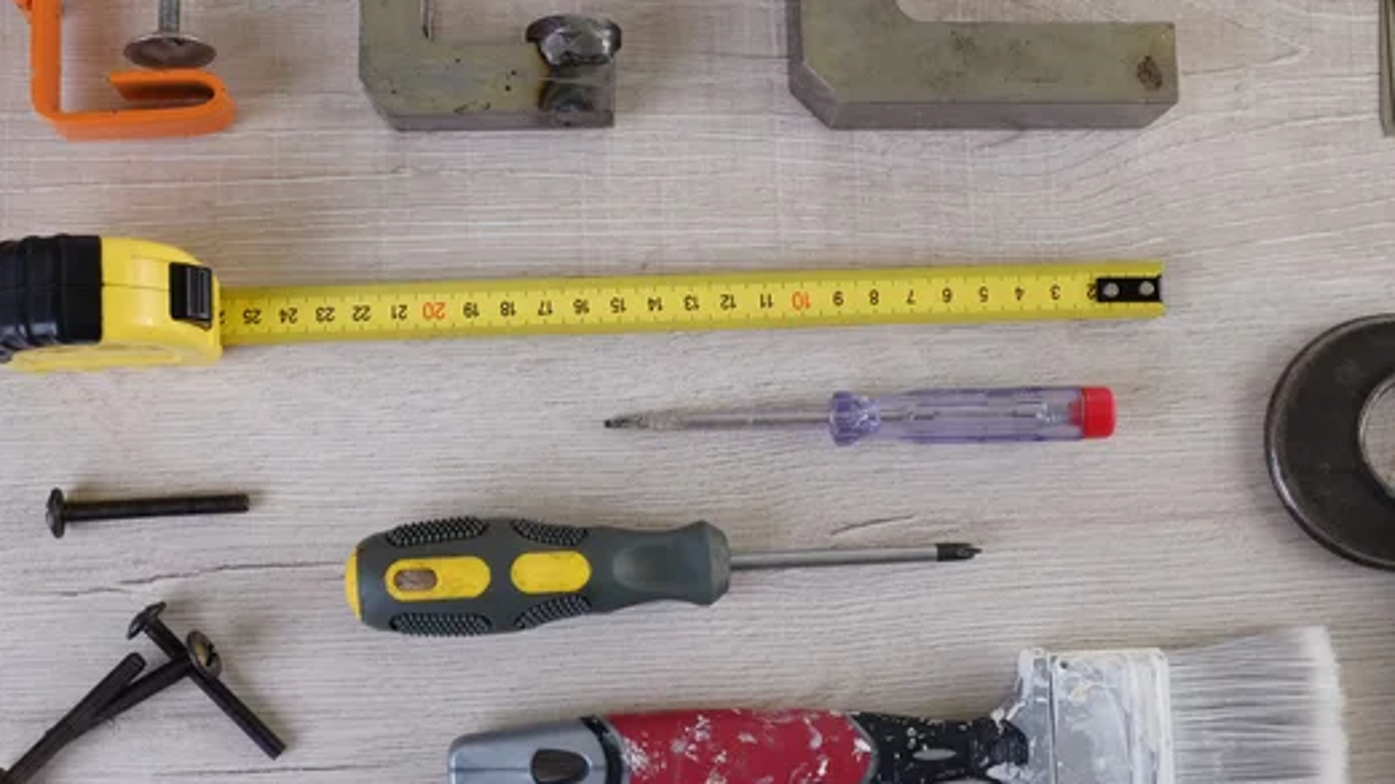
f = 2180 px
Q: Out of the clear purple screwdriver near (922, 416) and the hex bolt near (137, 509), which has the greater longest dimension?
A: clear purple screwdriver
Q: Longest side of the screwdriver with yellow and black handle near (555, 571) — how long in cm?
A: 16.9
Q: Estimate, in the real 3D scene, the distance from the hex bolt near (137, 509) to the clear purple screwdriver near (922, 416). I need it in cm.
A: 22.0
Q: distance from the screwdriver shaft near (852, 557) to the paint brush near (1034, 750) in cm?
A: 7.2
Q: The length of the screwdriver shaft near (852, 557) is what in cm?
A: 6.9
